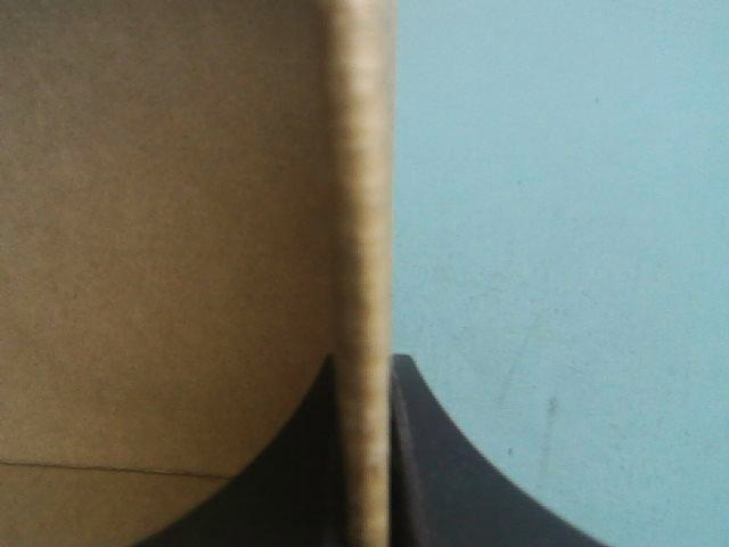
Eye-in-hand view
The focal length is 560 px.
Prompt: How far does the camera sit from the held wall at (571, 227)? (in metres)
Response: Somewhere near 0.377 m.

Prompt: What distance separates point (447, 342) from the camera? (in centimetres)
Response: Its depth is about 35.1 cm.

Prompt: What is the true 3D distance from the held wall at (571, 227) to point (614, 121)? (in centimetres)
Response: ~8.6 cm

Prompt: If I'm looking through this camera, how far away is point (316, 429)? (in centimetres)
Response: I'd say 8.7 cm.

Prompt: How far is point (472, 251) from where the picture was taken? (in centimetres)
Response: I'd say 36.7 cm.

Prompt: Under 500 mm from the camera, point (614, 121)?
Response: Yes

